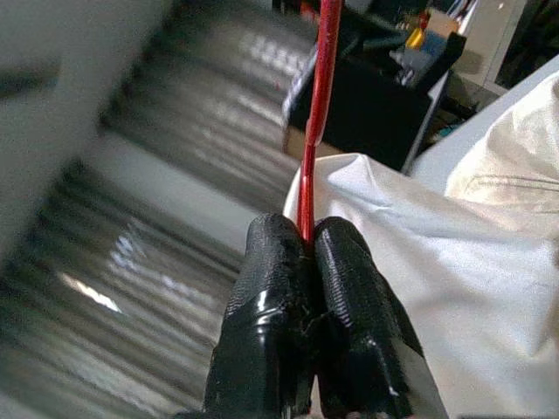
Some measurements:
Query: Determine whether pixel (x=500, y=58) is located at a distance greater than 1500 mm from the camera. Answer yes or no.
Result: no
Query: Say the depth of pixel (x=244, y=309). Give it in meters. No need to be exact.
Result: approximately 0.06 m
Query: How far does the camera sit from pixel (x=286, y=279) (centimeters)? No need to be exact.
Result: approximately 6 cm
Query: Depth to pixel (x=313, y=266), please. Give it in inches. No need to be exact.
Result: approximately 3 in
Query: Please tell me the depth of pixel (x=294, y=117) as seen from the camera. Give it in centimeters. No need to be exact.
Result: approximately 92 cm
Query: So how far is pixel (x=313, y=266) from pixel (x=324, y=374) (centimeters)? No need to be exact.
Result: approximately 2 cm
